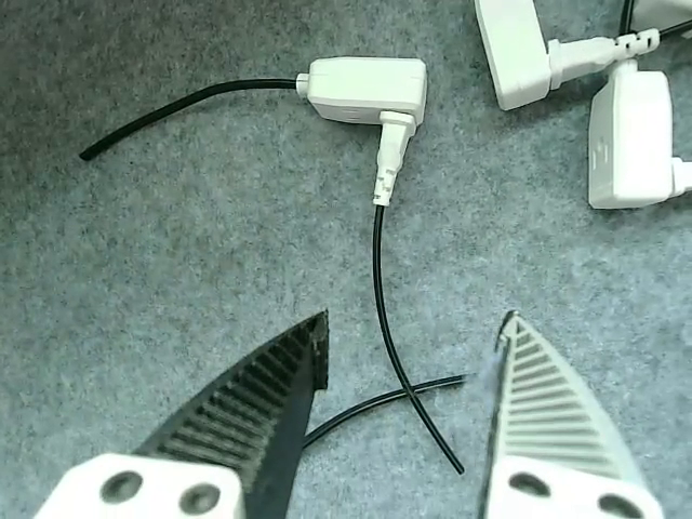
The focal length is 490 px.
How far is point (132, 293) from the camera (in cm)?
25.8
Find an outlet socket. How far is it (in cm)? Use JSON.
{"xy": [361, 89], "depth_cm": 20.1}
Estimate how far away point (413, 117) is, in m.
0.202
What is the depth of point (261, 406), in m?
0.097
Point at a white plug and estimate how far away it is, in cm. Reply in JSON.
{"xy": [391, 163], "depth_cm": 20.7}
